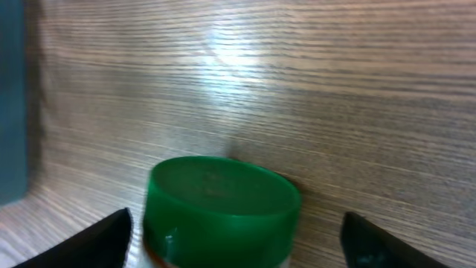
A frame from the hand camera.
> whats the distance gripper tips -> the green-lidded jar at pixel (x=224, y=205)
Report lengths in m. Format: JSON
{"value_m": 0.011}
